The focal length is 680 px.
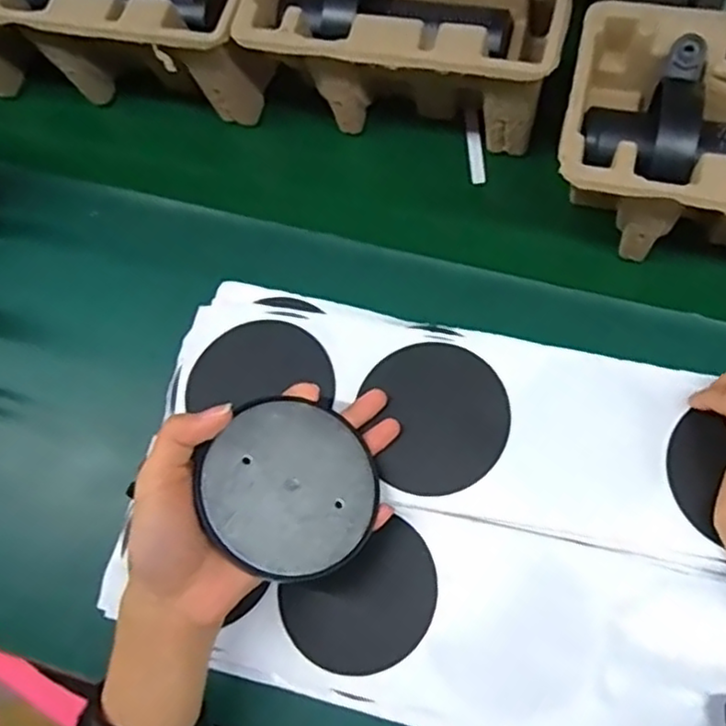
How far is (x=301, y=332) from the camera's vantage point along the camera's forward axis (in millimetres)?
449

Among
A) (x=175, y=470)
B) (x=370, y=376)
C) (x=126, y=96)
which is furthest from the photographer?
(x=126, y=96)

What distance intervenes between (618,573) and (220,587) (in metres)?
0.231

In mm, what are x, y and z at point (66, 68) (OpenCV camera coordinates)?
(-240, -240, 581)

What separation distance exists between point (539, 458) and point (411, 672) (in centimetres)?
15.6

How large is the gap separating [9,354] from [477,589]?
0.409 m

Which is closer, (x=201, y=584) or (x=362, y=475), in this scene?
(x=201, y=584)

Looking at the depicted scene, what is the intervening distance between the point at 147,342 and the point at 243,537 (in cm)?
27.2

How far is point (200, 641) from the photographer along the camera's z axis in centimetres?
36.2

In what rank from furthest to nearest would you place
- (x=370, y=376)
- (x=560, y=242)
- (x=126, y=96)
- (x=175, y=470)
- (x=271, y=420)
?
(x=126, y=96) > (x=560, y=242) > (x=370, y=376) > (x=271, y=420) > (x=175, y=470)

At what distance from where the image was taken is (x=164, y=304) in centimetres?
57.3

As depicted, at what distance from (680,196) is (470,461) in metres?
0.203

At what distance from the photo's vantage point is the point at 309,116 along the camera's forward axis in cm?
58.4

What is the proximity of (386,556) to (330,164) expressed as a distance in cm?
34.1

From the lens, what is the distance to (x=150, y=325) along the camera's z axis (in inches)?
22.55

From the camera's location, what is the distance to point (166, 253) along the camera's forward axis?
1.870 feet

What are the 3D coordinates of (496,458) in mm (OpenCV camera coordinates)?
(81, 57, 400)

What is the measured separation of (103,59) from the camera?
58.6 centimetres

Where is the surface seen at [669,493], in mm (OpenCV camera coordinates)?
(178, 76, 377)

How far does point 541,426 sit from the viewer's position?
0.402m

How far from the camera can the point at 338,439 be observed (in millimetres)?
396

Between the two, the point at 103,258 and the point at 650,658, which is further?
the point at 103,258

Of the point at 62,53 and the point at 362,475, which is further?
the point at 62,53
